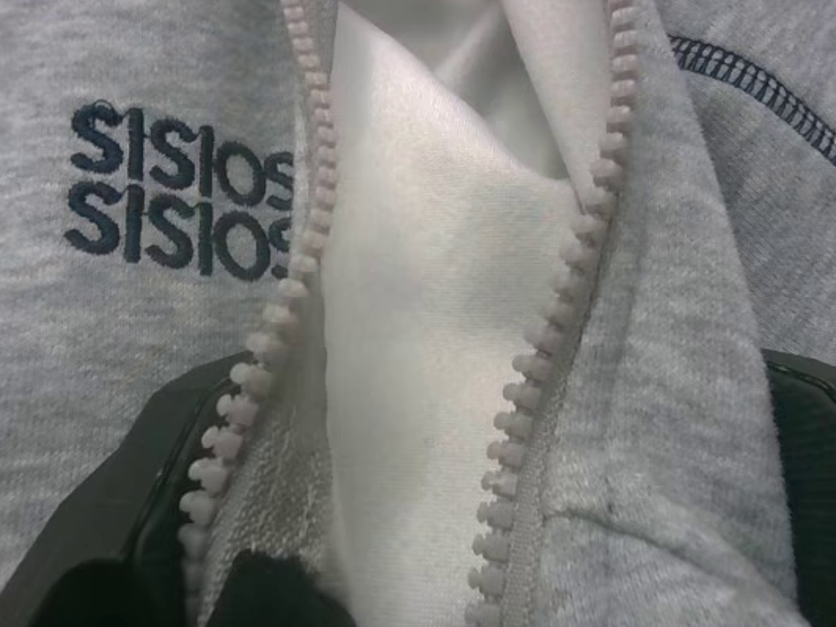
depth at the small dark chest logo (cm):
9.4
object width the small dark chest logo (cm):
3.0
